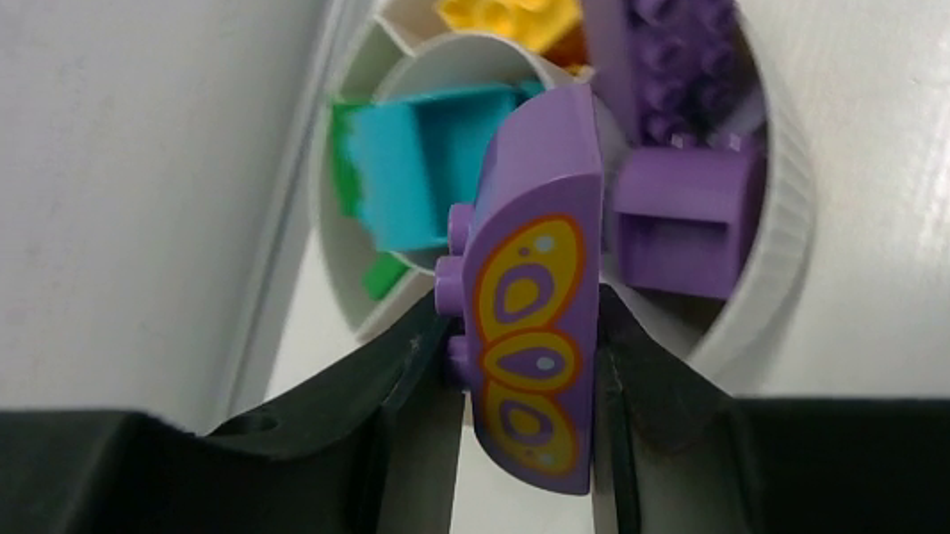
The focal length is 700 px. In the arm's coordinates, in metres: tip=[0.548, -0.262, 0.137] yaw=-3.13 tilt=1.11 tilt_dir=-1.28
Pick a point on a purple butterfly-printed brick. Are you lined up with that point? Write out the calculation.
Purple butterfly-printed brick: pixel (539, 266)
Going straight down, the gripper lands at: (705, 309)
Offset right in the image ≈ 0.031 m (as if seen from straight overhead; perspective puts the point's pixel left of the landing spot)
Offset up in the image ≈ 0.002 m
Image right, in the arm's axes = (cos(yaw), sin(yaw)) = (cos(-3.13), sin(-3.13)) = (-1.000, -0.012)
Image up, in the arm's axes = (-sin(yaw), cos(yaw)) = (0.012, -1.000)
Move = offset right * image right + offset up * image up = 0.031 * (-1.000, -0.012) + 0.002 * (0.012, -1.000) = (-0.031, -0.002) m
New position = tip + move = (0.548, -0.262) + (-0.031, -0.002) = (0.517, -0.264) m
Length of the move = sqrt((-0.031)^2 + (-0.002)^2) = 0.031 m
Lined up (within 0.02 m)? 0.031 >= 0.02, so no
